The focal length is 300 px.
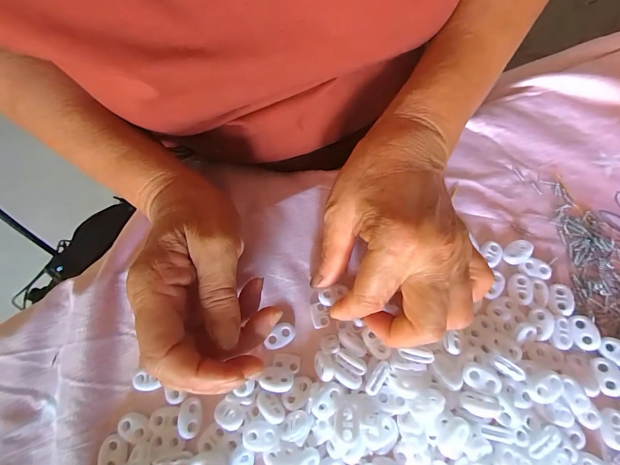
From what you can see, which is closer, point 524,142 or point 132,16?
point 132,16

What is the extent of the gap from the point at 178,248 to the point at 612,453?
11.47 inches

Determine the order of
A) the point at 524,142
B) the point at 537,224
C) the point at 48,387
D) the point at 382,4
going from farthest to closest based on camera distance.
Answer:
the point at 524,142
the point at 537,224
the point at 48,387
the point at 382,4

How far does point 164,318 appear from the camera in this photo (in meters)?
0.153

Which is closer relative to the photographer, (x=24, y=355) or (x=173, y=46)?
(x=173, y=46)

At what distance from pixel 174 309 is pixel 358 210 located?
0.116 m

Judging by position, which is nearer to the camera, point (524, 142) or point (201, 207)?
point (201, 207)

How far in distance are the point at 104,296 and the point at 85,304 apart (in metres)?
0.012

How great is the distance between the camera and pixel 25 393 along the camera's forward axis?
203 mm

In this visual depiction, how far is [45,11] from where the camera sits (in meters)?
0.137

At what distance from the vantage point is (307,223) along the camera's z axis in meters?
0.247

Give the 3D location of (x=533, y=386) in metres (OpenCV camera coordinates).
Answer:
(0.138, 0.095, 0.187)

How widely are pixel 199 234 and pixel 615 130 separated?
13.87 inches

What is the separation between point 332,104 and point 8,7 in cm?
18.0

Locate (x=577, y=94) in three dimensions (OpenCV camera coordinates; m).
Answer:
(0.249, -0.128, 0.282)

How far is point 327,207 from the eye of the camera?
7.92 inches

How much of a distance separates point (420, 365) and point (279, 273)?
0.379 ft

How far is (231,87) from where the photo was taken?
18.8 centimetres

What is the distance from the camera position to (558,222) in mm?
242

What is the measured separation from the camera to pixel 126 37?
15.2 cm

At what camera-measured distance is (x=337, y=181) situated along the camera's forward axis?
0.200 metres

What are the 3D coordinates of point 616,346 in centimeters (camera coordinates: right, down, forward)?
(20.2, 7.5, 20.0)

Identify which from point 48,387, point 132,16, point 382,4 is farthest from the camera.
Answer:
point 48,387
